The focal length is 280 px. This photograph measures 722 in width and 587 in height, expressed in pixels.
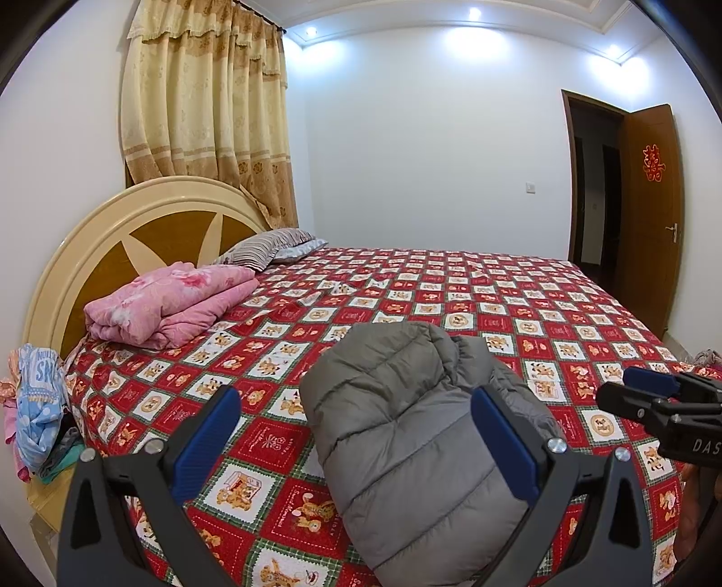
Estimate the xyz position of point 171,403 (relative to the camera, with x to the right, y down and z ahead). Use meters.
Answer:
(-0.345, 0.180, 0.421)

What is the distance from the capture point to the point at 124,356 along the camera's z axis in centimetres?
57.0

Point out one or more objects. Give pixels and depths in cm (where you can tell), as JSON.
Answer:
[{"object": "folded pink quilt", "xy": [166, 302], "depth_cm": 61.5}, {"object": "grey puffer jacket", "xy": [406, 433], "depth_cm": 25.6}, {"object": "striped pillow", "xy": [266, 249], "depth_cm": 134.9}, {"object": "red patterned bedspread", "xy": [518, 316], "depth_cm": 66.0}, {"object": "curtain", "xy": [208, 104], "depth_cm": 107.6}, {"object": "open brown door", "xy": [650, 211]}]

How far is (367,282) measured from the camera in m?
1.002

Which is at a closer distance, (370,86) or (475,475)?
(475,475)

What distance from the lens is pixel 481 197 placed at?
6.725 feet

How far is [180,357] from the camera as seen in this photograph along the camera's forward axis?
56.6cm

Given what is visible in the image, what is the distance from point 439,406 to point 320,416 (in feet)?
0.441

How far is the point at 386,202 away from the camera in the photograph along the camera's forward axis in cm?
233.6

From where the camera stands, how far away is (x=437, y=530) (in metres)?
0.157

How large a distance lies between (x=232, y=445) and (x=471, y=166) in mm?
2459

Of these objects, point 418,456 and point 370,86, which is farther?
point 370,86

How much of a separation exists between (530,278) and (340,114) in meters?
2.204

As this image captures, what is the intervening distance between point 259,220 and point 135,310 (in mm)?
1286

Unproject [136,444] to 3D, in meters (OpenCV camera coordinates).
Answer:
(-0.369, 0.231, 0.320)

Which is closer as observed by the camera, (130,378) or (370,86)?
(130,378)

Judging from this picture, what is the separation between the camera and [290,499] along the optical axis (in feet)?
0.861

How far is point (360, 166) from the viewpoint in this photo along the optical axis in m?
2.273
